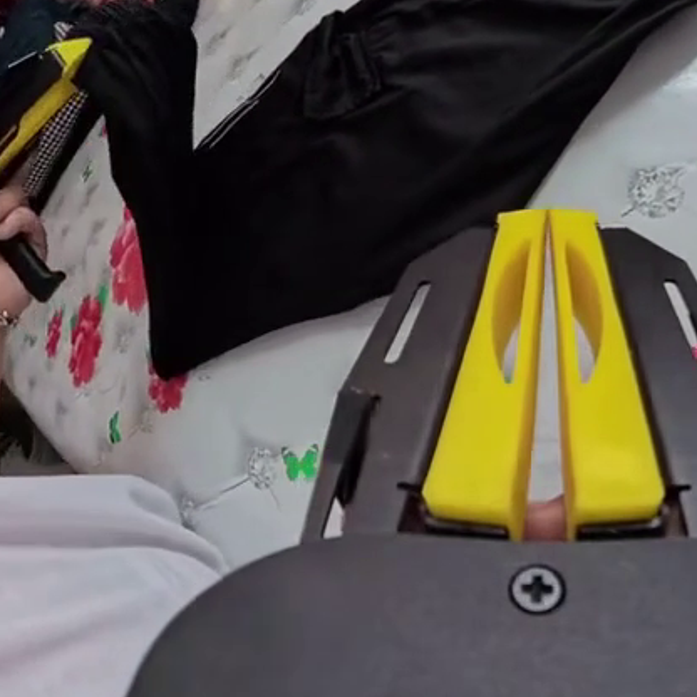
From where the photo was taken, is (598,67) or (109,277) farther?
(109,277)

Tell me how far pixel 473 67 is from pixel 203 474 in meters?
0.358

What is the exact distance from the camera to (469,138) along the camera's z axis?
0.253m

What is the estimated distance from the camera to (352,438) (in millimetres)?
78

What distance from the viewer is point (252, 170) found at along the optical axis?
14.87 inches

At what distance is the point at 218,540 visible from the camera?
36.0cm

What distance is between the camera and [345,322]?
0.303m

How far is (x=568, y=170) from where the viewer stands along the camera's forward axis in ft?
0.723

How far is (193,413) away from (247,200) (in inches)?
6.92

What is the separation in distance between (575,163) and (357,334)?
0.166m

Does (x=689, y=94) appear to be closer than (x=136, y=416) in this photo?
Yes

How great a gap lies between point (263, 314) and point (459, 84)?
21.0 centimetres

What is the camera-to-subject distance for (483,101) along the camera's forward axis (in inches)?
9.85

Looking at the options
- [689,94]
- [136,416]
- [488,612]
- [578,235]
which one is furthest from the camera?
[136,416]

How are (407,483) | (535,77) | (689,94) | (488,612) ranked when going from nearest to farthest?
1. (488,612)
2. (407,483)
3. (689,94)
4. (535,77)

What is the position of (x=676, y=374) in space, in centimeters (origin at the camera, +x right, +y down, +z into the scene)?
(5.2, 0.7, 6.5)

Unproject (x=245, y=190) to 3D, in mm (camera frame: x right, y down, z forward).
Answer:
(-90, -124, 381)

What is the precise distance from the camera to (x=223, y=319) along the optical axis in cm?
38.1

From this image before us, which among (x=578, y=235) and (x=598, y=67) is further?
(x=598, y=67)

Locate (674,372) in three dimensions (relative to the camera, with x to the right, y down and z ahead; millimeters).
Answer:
(52, 7, 65)

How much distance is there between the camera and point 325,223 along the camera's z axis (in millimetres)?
319

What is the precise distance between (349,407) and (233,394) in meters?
0.298

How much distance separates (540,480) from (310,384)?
15.6 centimetres
